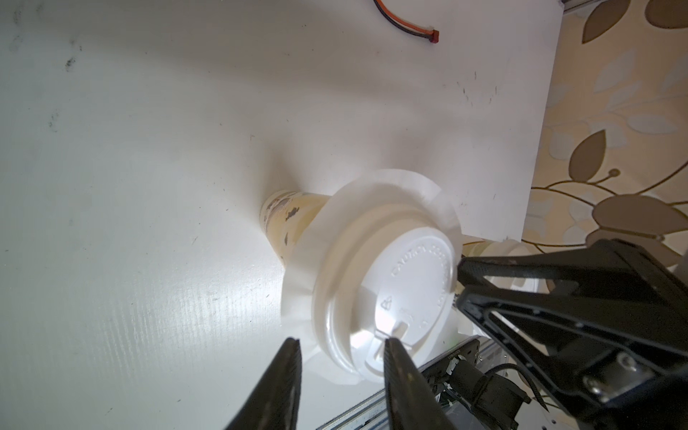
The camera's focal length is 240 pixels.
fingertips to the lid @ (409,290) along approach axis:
2.9 cm
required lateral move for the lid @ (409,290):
right
